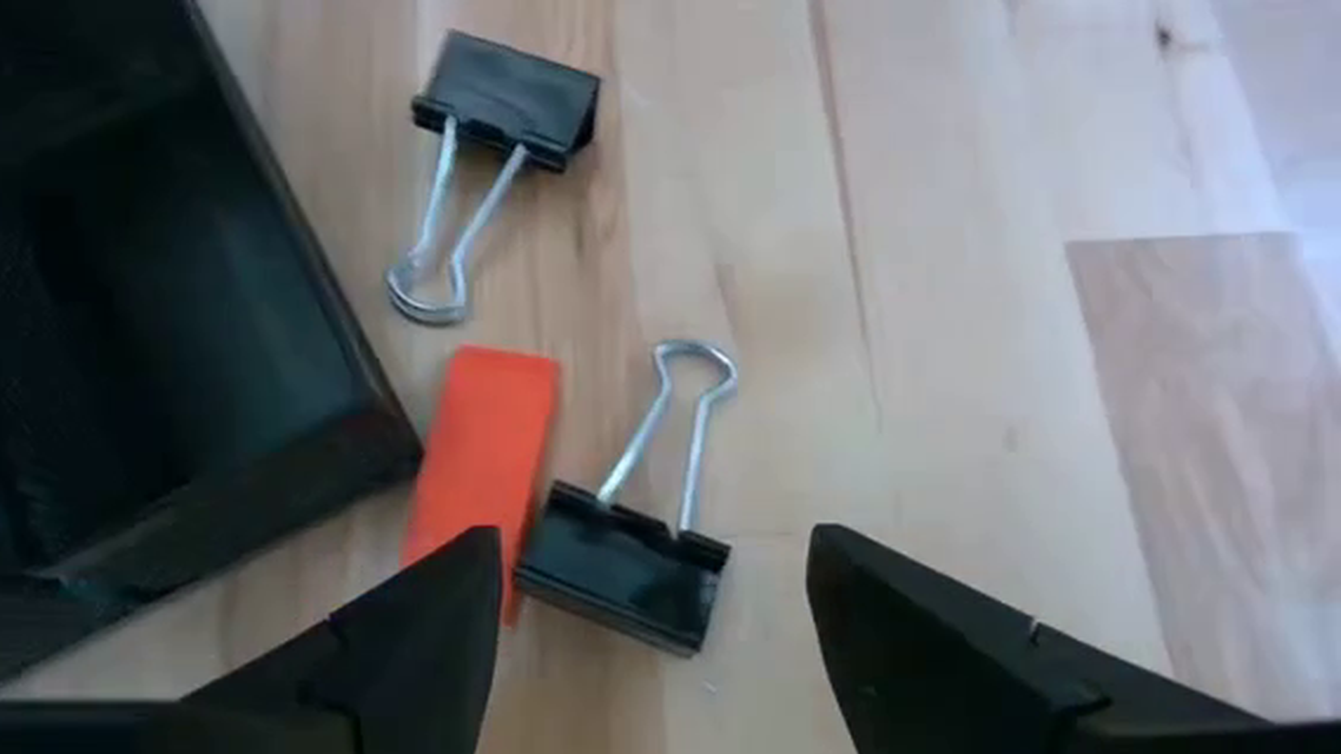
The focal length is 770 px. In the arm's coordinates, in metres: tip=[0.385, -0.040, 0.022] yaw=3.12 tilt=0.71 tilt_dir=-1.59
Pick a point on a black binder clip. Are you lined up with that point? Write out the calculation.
Black binder clip: at (630, 561)
Where the gripper would land if it went straight down: (655, 583)
Error right in the image ≈ -0.004 m
Error up in the image ≈ 0.004 m
Image right, in the arm's axes = (cos(yaw), sin(yaw)) = (cos(3.12), sin(3.12)) = (-1.000, 0.022)
Image up, in the arm's axes = (-sin(yaw), cos(yaw)) = (-0.022, -1.000)
Move = error right × image right + error up × image up = -0.004 × (-1.000, 0.022) + 0.004 × (-0.022, -1.000) = (0.004, -0.004) m
Goal = tip + move = (0.385, -0.040) + (0.004, -0.004) = (0.389, -0.044) m
Distance to move = √(0.004² + (-0.004)²) = 0.006 m
Lined up (within 0.02 m)? 0.006 < 0.02, so yes
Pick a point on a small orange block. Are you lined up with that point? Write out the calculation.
Small orange block: at (479, 465)
Where the gripper would land if it went straight down: (655, 583)
Error right in the image ≈ -0.030 m
Error up in the image ≈ 0.022 m
Image right, in the arm's axes = (cos(yaw), sin(yaw)) = (cos(3.12), sin(3.12)) = (-1.000, 0.022)
Image up, in the arm's axes = (-sin(yaw), cos(yaw)) = (-0.022, -1.000)
Move = error right × image right + error up × image up = -0.030 × (-1.000, 0.022) + 0.022 × (-0.022, -1.000) = (0.030, -0.023) m
Goal = tip + move = (0.385, -0.040) + (0.030, -0.023) = (0.415, -0.063) m
Distance to move = √(0.030² + (-0.023)²) = 0.038 m
Lined up (within 0.02 m)? 0.038 ≥ 0.02, so no
